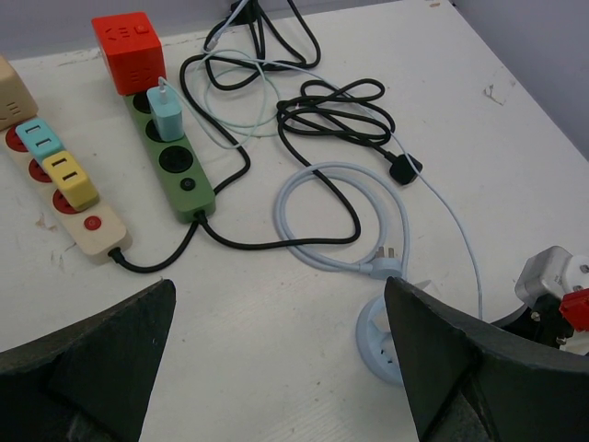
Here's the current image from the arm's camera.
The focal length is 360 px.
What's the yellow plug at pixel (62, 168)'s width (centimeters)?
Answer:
2.6cm
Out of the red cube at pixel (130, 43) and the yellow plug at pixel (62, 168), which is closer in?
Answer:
The yellow plug
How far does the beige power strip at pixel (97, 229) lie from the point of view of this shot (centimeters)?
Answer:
35.4cm
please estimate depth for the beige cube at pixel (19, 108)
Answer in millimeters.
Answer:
364mm
